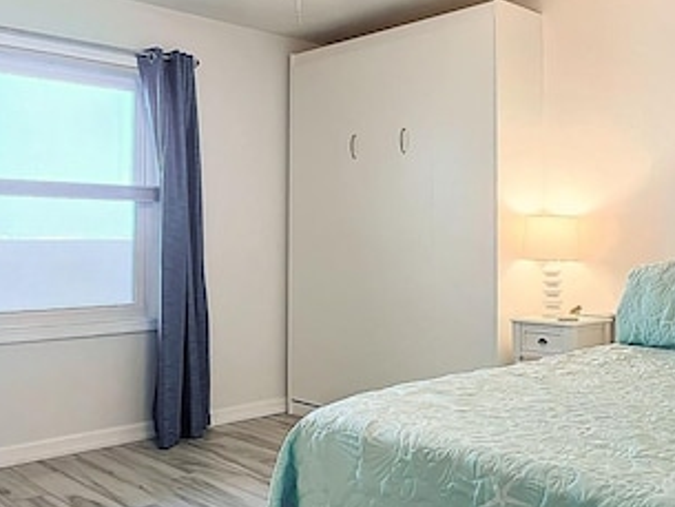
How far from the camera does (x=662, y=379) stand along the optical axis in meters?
2.22

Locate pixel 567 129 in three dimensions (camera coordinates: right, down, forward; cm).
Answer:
(117, -63, 372)

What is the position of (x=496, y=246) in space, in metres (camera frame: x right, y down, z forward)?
(0.78, -0.03, 3.59)

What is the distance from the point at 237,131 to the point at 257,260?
31.0 inches

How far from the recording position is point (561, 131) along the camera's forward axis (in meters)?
3.75

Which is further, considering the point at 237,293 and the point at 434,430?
the point at 237,293

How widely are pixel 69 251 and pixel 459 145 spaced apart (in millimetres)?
2070

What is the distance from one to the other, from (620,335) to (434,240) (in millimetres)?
1205

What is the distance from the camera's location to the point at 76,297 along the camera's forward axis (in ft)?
13.3

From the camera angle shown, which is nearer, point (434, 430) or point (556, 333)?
point (434, 430)

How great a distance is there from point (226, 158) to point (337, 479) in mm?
3035

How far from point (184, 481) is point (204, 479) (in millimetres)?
86

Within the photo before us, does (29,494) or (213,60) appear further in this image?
(213,60)

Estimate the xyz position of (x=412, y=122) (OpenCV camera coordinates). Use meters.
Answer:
(0.41, -0.70, 3.99)

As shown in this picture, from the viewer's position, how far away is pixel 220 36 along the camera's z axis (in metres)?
4.52

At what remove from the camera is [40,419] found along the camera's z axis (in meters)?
3.93

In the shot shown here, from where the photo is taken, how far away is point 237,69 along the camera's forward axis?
460cm

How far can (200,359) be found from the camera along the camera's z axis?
4.25 meters

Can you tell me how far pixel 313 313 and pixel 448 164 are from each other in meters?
1.35

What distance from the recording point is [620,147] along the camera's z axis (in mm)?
3494

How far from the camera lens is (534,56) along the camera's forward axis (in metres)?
3.79

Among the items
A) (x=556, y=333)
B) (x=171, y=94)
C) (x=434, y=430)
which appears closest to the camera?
(x=434, y=430)

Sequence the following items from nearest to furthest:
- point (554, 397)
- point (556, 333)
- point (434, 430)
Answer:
point (434, 430), point (554, 397), point (556, 333)
